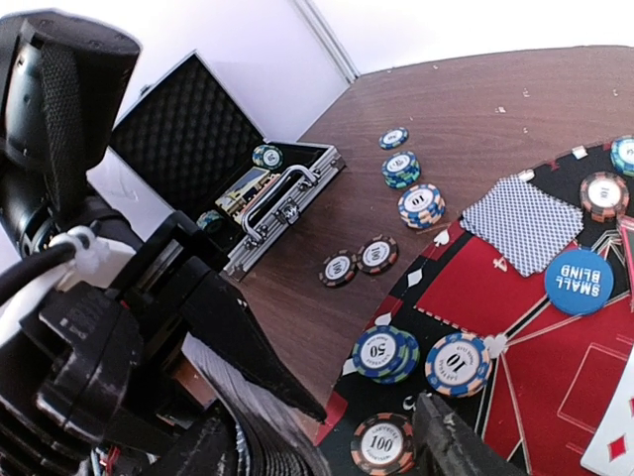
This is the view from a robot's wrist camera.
<question>What distance is there between the cards @ (522, 224) and the blue button disc @ (579, 283)? Report lengths in inches.</question>
<answer>Somewhere around 2.7 in.</answer>
<question>what is distance between pixel (440, 46) and pixel (458, 111)
Report lengths in inches.</question>
<answer>My estimate is 9.2 in.</answer>
<question>Estimate, in the real 3D scene, the distance from pixel (231, 126) to pixel (297, 109). Report lengths in inches.</question>
<answer>About 6.6 in, straight-line.</answer>
<question>How far does the blue button disc @ (579, 283) lie from the point of view of this shot? Report lengths in inches.</question>
<answer>I'd estimate 6.6 in.</answer>
